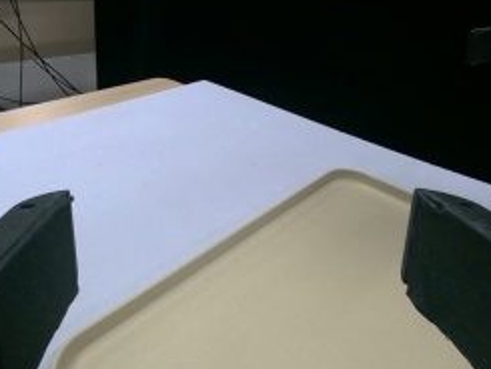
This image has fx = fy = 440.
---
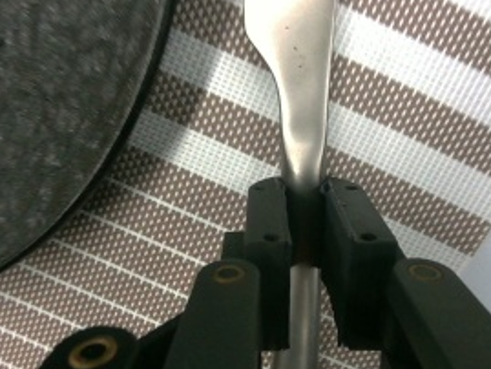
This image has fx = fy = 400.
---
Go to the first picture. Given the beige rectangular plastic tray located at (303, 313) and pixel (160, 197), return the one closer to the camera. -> the beige rectangular plastic tray located at (303, 313)
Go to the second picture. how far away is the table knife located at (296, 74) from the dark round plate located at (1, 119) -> 9 cm
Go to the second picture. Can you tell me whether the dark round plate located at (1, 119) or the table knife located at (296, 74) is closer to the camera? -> the table knife
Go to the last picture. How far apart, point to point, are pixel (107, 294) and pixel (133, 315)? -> 1 cm
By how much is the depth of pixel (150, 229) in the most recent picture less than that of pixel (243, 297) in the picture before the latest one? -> 18 cm
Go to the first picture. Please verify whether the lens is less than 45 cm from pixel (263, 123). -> no
